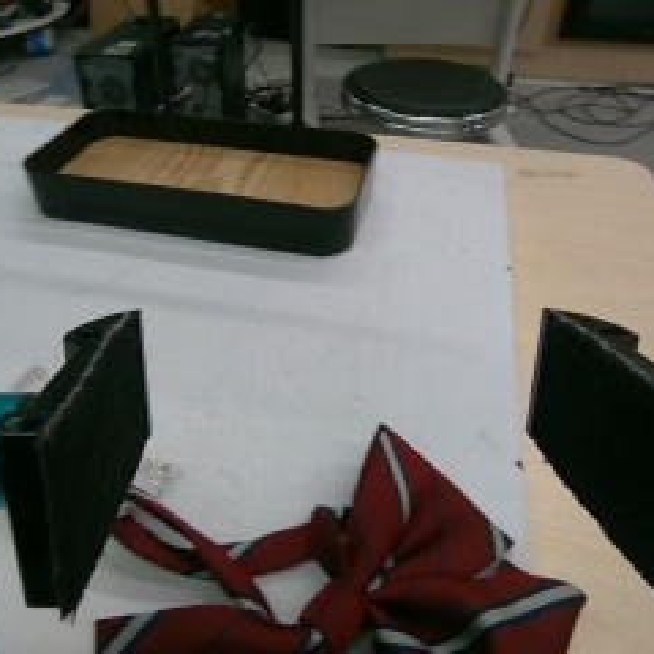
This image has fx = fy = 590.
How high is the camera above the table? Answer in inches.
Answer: About 7.2 inches.
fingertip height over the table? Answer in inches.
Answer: About 4.1 inches.
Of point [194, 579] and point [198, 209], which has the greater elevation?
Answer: Point [198, 209].
